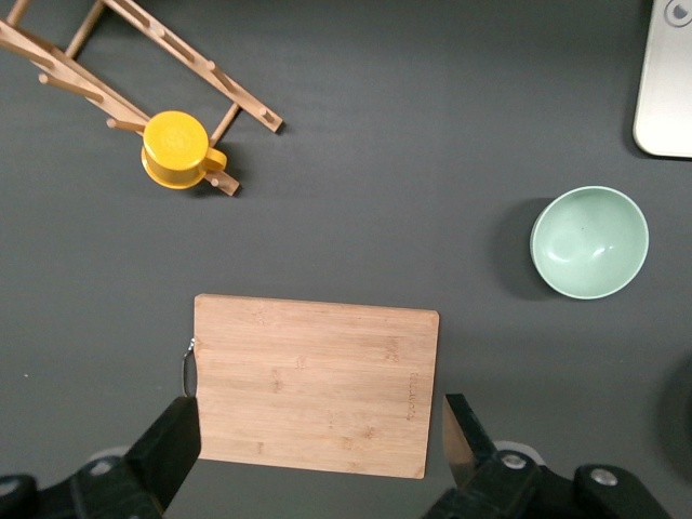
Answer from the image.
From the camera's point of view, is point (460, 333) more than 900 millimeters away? no
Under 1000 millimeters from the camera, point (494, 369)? yes
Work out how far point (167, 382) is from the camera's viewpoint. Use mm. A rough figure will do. 595 millimeters
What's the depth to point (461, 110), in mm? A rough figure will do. 535 millimeters
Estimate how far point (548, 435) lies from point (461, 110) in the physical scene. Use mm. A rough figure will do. 454 millimeters
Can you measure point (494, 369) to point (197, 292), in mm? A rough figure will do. 421 millimeters
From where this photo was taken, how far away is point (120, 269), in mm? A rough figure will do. 580 millimeters
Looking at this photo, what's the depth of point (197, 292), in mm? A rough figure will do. 578 millimeters
